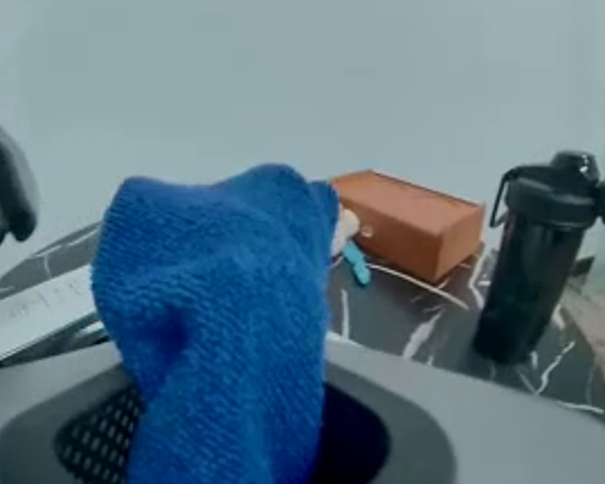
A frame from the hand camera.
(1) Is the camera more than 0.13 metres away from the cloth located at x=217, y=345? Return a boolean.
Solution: False
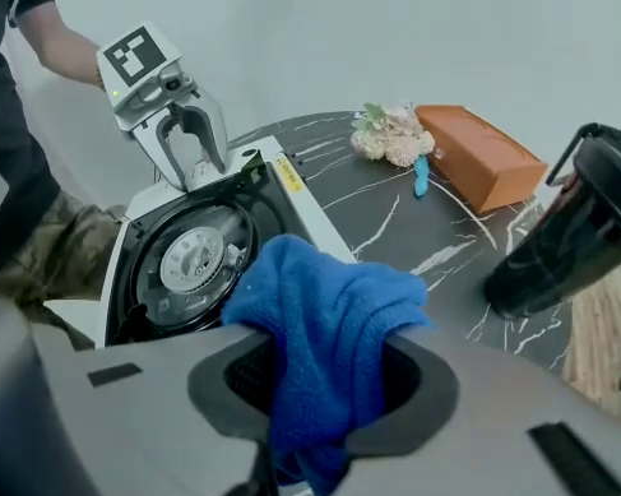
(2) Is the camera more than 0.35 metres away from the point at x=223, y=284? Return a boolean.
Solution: False
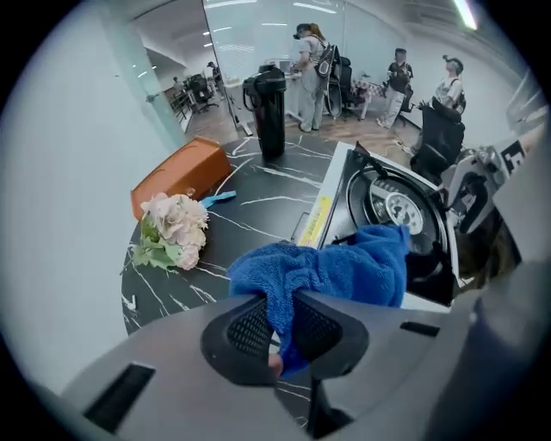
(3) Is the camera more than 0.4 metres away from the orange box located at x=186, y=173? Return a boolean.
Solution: False
